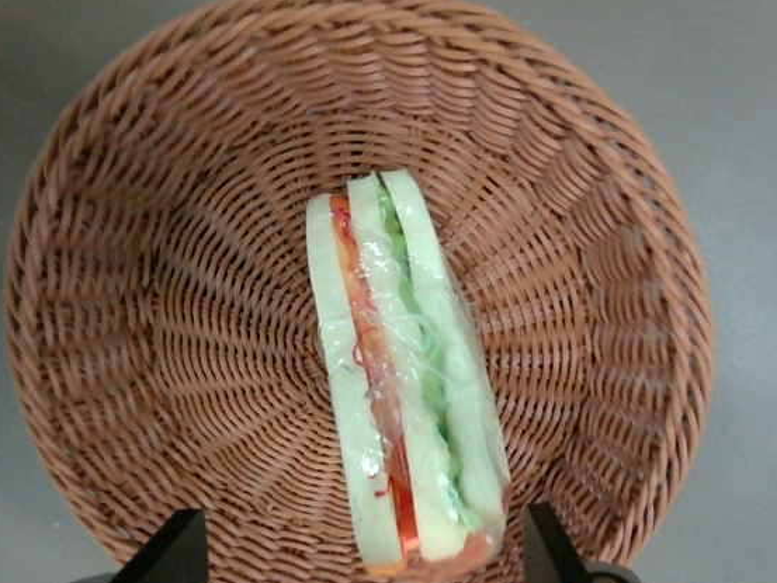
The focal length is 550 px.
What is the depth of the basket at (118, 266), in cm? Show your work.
Physical size ≈ 29.0 cm
Opposite edges: (6, 323), (711, 323)
Apparent size = 711 - 6 = 705 px
Depth = focal length · physical size / apparent size = 550 · 29.0 / 705 = 22.6 cm
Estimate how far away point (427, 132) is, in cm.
23.8
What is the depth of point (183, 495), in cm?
27.7
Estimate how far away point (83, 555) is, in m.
0.323
